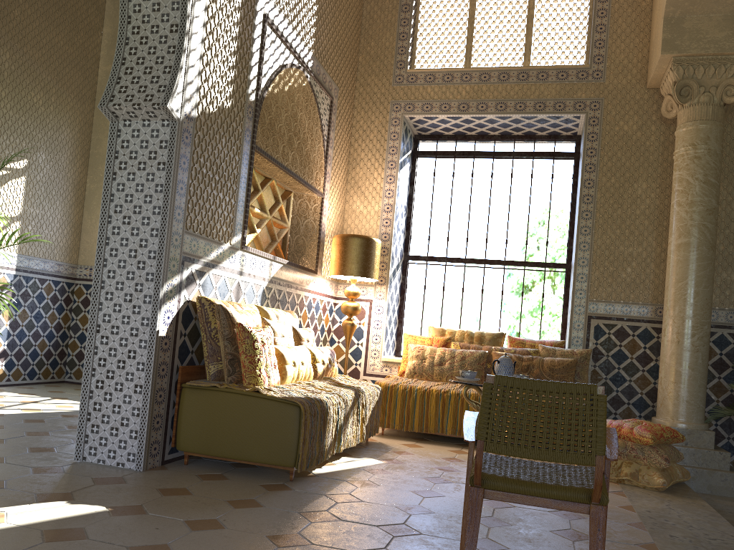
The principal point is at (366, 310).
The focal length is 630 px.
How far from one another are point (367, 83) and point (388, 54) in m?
0.58

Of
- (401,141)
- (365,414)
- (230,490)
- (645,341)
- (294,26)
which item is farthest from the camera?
(401,141)

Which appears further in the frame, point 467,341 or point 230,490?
point 467,341

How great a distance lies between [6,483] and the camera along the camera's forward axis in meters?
4.79

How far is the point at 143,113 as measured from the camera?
221 inches

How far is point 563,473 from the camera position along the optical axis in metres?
3.71

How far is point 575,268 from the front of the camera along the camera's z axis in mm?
9453

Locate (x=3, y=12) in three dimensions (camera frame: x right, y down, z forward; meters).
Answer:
(-5.61, -4.60, 9.79)

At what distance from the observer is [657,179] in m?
9.24

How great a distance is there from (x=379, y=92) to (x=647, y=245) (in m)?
4.85

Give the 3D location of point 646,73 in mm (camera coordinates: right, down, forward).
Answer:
(4131, -3501, 9367)

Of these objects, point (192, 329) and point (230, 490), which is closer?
point (230, 490)

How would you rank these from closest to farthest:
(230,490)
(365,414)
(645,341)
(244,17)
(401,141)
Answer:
(230,490), (244,17), (365,414), (645,341), (401,141)

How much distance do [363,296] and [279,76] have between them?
384 centimetres

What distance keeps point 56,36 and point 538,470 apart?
36.3 ft

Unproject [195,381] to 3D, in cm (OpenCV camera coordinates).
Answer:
(-160, 66, 593)

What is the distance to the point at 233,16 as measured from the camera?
645 centimetres

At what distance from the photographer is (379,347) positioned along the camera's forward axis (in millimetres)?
10153

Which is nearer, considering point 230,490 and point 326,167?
point 230,490

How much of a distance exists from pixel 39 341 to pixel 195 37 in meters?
7.27

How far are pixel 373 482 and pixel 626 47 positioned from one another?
7.60 meters

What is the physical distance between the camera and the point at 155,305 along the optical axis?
5538 millimetres

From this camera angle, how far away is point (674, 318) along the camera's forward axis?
8.27m
